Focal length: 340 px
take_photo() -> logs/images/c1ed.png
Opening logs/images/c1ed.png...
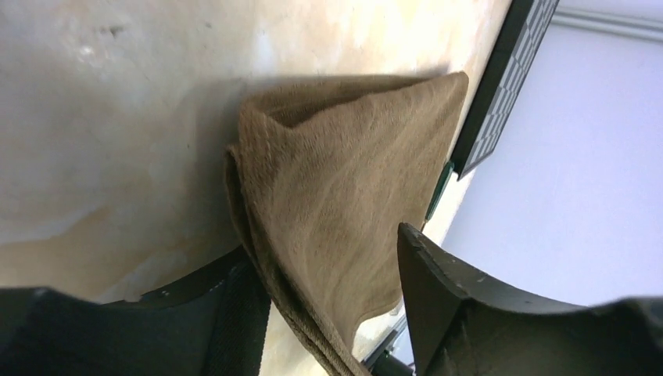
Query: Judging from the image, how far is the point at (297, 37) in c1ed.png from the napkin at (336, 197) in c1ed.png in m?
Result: Roughly 0.080 m
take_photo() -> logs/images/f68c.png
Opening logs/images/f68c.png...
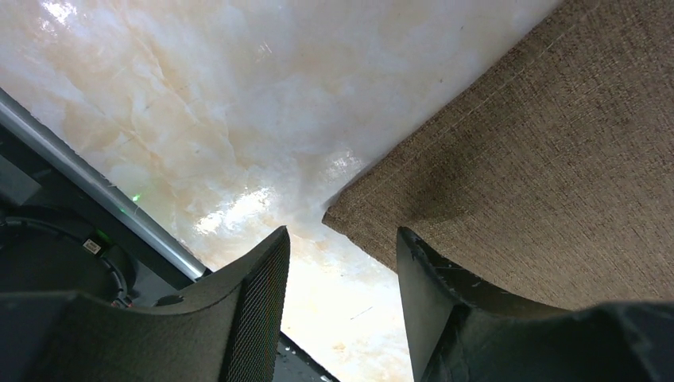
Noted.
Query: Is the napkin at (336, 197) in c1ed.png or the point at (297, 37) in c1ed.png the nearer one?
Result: The point at (297, 37) in c1ed.png
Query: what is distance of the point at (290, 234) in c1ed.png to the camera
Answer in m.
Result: Roughly 0.142 m
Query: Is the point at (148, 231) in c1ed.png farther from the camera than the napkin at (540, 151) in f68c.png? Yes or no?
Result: No
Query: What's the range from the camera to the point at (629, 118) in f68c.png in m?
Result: Roughly 0.114 m
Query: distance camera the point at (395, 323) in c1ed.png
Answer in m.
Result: Roughly 0.637 m
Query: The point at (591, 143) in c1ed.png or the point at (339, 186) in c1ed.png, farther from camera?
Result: The point at (591, 143) in c1ed.png
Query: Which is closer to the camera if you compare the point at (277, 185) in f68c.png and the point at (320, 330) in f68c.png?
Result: The point at (277, 185) in f68c.png
